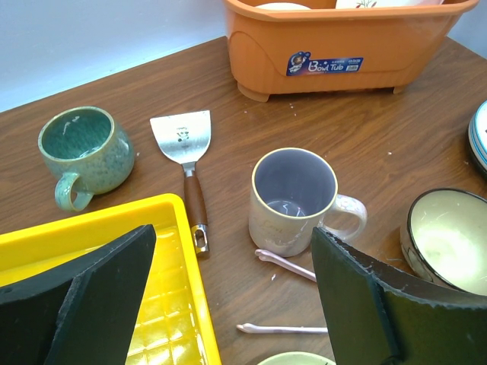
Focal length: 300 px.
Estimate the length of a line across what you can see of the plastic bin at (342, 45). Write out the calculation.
Physical span ≈ 33.3 cm
Edge pixels: (228, 50), (437, 50)
Apparent span = 437 - 228 = 209 px
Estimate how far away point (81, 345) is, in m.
0.08
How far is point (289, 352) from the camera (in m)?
0.29
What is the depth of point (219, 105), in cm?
51.7
